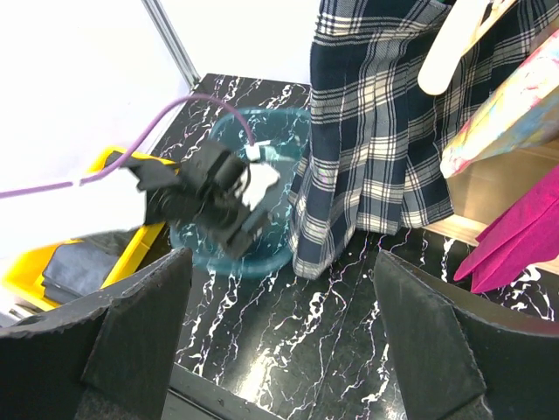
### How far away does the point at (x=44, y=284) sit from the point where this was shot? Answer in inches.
approx. 27.3 in

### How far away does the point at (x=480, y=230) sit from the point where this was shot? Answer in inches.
approx. 21.3 in

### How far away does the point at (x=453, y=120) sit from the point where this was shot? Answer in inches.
approx. 20.0 in

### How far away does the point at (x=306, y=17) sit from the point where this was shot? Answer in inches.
approx. 28.0 in

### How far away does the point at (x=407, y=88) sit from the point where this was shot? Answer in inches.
approx. 14.6 in

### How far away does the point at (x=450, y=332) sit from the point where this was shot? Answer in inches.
approx. 3.1 in

